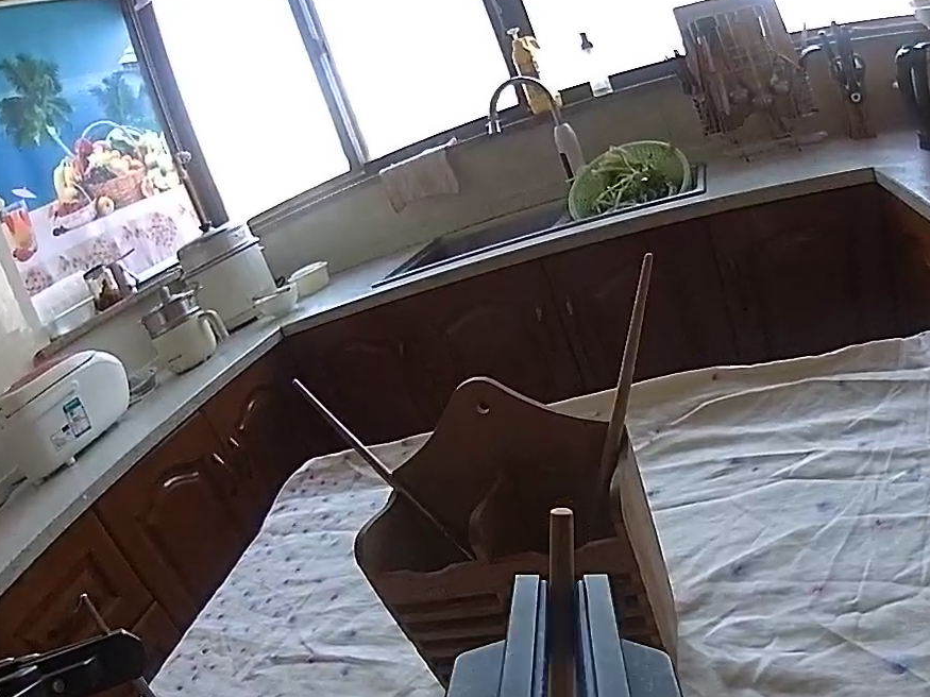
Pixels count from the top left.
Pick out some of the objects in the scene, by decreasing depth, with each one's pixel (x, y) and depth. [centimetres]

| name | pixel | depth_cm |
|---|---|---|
| white towel | [429, 173] | 184.6 |
| white rice cooker | [229, 270] | 174.9 |
| yellow bottle | [524, 50] | 162.5 |
| green colander | [628, 174] | 148.7 |
| brown utensil holder | [496, 460] | 36.7 |

